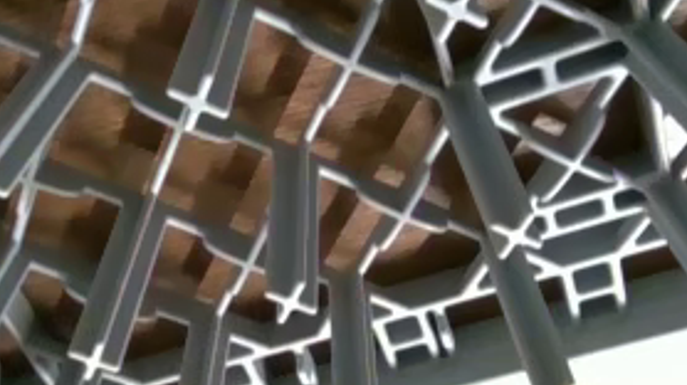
1. From where this photo was taken, how far away is the spot at 443,203? Use centimeters. Use a full sentence.
The spot at 443,203 is at a depth of 27.4 centimetres.
2. Report the depth value at the spot at 28,198. Use centimeters. Use a full sentence.
The camera is separated from the spot at 28,198 by 25.5 centimetres.
3. Quick one: how much further out is the spot at 285,356 than the spot at 653,178? Use centimeters. Use a full sentence.
In this image, the spot at 285,356 is behind the spot at 653,178 by roughly 4.3 centimetres.
4. How far is the spot at 554,262 away from the spot at 653,178? Use centimeters. Use a full sentence.
The vector from the spot at 554,262 to the spot at 653,178 has a length of 4.1 centimetres.
5. For this image, is the spot at 554,262 less than 10 centimetres away from the camera? Yes or no?
No
6. what is distance of the spot at 411,159 to the camera
Use centimeters. Use a full sentence.
From where the picture was taken, the spot at 411,159 is about 27.3 centimetres away.
7. Checking: how far is the spot at 105,292 from my camera right now? Use centimeters. Use a full sentence.
Looking through the camera, the spot at 105,292 is about 21.5 centimetres away.
